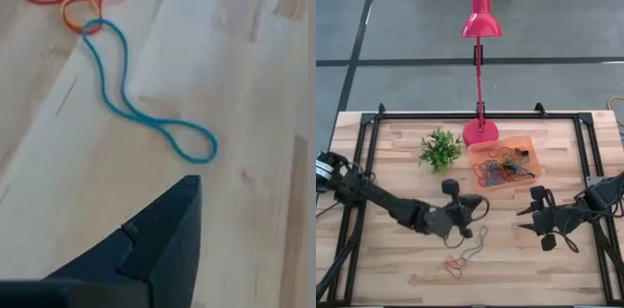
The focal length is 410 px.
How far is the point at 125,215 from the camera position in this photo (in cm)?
25.9

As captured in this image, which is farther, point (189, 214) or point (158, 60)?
point (158, 60)

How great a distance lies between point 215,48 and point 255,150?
3.78 inches

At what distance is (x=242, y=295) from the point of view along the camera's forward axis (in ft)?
0.805

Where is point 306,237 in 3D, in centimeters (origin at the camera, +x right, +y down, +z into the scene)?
(10.1, 5.6, 26.8)

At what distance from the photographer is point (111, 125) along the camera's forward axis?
0.940ft

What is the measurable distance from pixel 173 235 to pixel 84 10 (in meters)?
0.292

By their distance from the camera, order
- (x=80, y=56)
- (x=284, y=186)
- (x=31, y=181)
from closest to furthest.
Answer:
1. (x=31, y=181)
2. (x=284, y=186)
3. (x=80, y=56)

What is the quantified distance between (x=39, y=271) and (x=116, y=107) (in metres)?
0.115

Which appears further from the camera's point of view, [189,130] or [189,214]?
[189,130]

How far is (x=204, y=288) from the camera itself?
0.804 ft

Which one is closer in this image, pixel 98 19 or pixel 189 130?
pixel 189 130

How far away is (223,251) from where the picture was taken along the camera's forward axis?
25.7cm

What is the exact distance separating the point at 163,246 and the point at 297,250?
21.9 cm

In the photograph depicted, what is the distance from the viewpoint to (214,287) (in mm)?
246

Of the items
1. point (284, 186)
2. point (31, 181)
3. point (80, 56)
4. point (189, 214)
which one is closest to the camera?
point (189, 214)

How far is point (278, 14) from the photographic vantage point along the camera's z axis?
0.367 m

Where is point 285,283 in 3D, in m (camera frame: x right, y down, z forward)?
(0.082, 0.080, 0.252)

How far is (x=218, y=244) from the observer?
0.258 meters

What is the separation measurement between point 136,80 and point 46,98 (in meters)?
0.063

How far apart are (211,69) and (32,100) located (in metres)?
0.133

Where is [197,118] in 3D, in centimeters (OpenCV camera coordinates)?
(3.2, -2.5, 29.9)

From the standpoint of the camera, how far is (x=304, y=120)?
1.030 feet
